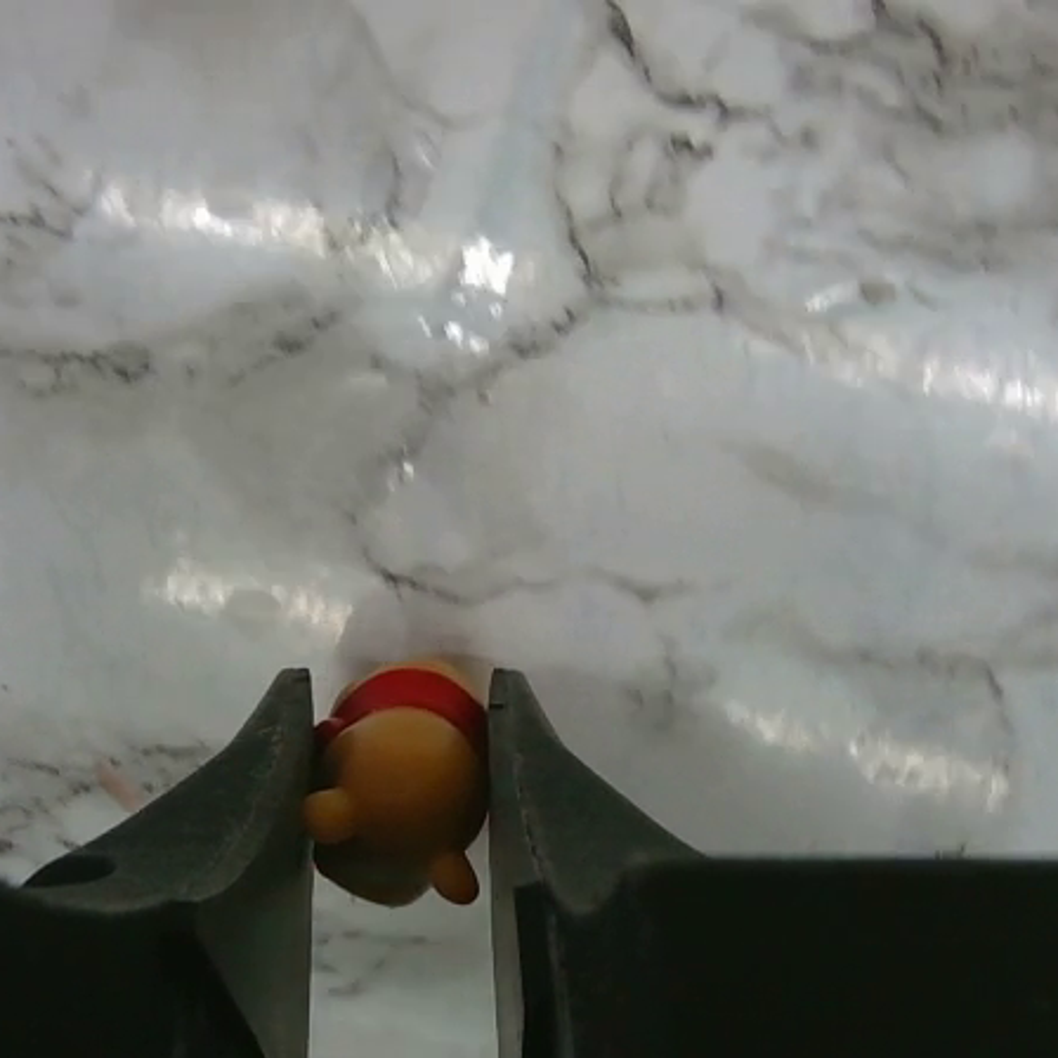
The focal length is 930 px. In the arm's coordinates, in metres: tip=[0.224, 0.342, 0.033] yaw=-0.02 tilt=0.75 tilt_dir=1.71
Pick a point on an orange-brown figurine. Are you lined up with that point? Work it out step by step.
Orange-brown figurine: pixel (395, 804)
Spot straight below the gripper: (410, 694)
Offset right in the picture ≈ 0.004 m
Offset up in the picture ≈ -0.005 m
Picture right, in the arm's axes = (cos(yaw), sin(yaw)) = (cos(-0.02), sin(-0.02)) = (1.000, -0.020)
Picture up, in the arm's axes = (-sin(yaw), cos(yaw)) = (0.020, 1.000)
Move = offset right * picture right + offset up * picture up = 0.004 * (1.000, -0.020) + (-0.005) * (0.020, 1.000) = (0.004, -0.005) m
New position = tip + move = (0.224, 0.342) + (0.004, -0.005) = (0.228, 0.337) m
Length of the move = sqrt(0.004^2 + (-0.005)^2) = 0.006 m
Lined up (within 0.02 m)? 0.006 < 0.02, so yes
